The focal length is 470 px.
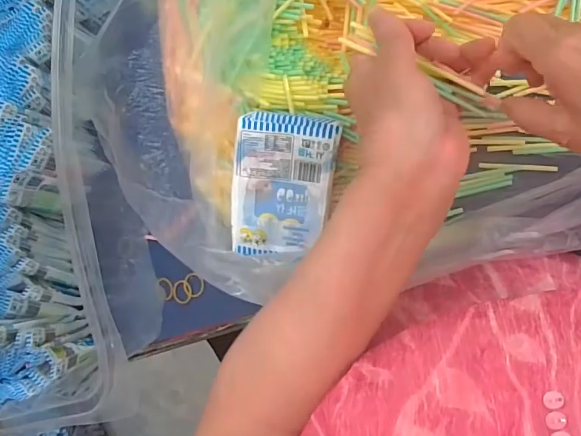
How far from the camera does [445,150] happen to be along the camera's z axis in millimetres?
245

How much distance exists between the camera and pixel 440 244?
1.013 feet

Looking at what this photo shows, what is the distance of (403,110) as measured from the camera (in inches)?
9.47

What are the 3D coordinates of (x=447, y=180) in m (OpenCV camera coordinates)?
(0.087, -0.022, 0.248)

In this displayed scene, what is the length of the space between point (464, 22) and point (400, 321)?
0.773 ft

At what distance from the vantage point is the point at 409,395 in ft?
0.766

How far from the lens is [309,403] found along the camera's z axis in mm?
256

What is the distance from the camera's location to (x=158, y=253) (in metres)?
0.429

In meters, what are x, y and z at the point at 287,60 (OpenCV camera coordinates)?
(-0.008, -0.120, 0.347)

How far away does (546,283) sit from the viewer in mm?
280

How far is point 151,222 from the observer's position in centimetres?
36.0

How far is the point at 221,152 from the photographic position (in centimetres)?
36.8

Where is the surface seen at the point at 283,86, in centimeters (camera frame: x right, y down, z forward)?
(-1.0, -9.9, 34.8)
